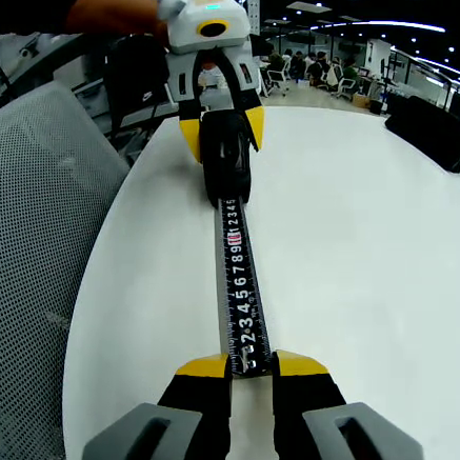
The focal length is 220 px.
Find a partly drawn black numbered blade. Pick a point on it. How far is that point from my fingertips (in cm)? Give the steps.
Where the fingertips would meet: at (251, 351), depth ≈ 12.5 cm
Partly drawn black numbered blade: at (247, 332), depth ≈ 12.6 cm
Forward = object depth - fingertip depth = 12.6 - 12.5 = 0.1 cm
Right of the fingertips ≈ -0.2 cm
Down from the fingertips ≈ -1.3 cm
Distance = √(forward² + right² + down²) = √(0.1² + (-0.2)² + (-1.3)²) = 1.3 cm
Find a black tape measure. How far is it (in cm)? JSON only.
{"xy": [223, 130], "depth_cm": 17.6}
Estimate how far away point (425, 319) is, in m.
0.13
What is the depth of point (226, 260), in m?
0.16
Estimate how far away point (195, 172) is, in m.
0.27
